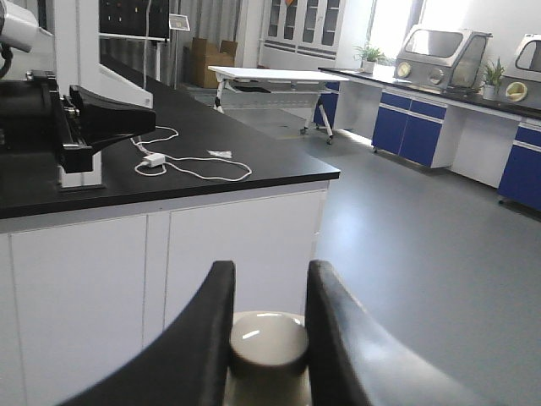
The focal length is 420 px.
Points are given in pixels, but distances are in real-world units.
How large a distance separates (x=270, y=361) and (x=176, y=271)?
1072 millimetres

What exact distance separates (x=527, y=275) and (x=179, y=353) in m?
2.83

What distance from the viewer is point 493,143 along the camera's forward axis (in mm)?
3829

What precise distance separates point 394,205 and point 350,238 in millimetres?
793

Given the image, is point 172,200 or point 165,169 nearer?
point 172,200

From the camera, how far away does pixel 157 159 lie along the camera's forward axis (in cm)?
114.1

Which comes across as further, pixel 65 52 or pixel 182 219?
pixel 182 219

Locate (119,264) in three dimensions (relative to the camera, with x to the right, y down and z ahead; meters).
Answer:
(-0.363, 0.184, 1.028)

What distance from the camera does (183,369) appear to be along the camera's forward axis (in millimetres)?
74

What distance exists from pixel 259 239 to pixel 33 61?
2.883 feet

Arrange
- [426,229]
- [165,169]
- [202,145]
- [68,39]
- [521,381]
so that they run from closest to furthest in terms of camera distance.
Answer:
[68,39] → [165,169] → [202,145] → [521,381] → [426,229]

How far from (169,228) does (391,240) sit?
191.0 centimetres

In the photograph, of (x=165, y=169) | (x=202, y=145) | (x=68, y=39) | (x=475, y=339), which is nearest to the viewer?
(x=68, y=39)

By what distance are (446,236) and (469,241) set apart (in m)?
0.14

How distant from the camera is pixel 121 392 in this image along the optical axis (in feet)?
0.22

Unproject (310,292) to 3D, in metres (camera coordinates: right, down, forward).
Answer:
(0.011, 0.027, 0.111)

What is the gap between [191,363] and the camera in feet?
0.25

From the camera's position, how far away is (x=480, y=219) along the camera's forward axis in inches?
124.17

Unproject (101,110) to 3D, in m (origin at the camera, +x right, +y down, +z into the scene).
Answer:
(-0.147, -0.070, 0.374)

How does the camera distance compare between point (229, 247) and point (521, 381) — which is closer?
point (229, 247)

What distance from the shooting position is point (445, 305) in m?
2.05

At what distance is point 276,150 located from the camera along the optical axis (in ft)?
4.77

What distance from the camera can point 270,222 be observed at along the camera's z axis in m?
1.25
